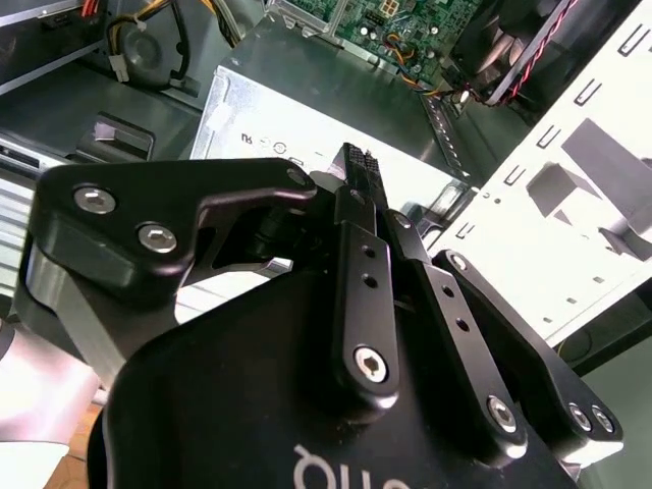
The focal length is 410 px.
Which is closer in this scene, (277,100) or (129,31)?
(277,100)

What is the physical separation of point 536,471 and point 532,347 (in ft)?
0.11

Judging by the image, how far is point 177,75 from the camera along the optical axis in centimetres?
33.2

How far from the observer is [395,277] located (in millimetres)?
116

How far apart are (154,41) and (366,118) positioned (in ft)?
0.69

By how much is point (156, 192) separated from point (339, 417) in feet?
0.19

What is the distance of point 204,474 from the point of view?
5.1 cm

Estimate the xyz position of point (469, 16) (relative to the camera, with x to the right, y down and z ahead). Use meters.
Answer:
(0.105, -0.163, 0.289)

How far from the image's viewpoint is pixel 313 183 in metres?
0.12

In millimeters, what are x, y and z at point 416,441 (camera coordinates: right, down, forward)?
(16, 35, 70)

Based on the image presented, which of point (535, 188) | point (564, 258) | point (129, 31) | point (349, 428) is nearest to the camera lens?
point (349, 428)

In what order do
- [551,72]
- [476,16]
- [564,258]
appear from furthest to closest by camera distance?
[564,258] > [476,16] > [551,72]

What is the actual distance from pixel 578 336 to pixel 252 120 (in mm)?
1967

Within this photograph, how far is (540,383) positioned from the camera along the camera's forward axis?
0.10 m

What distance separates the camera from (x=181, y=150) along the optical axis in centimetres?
29.8

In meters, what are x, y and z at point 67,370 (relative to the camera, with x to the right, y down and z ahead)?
(-0.253, 0.126, 0.394)

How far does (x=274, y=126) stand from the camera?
0.20 metres

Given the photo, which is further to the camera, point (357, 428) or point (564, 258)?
point (564, 258)

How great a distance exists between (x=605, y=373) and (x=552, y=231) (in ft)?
6.02

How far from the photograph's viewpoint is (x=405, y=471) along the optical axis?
0.211 ft

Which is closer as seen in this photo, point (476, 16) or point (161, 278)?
point (161, 278)

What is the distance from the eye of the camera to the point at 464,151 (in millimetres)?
251

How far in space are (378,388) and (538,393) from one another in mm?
53
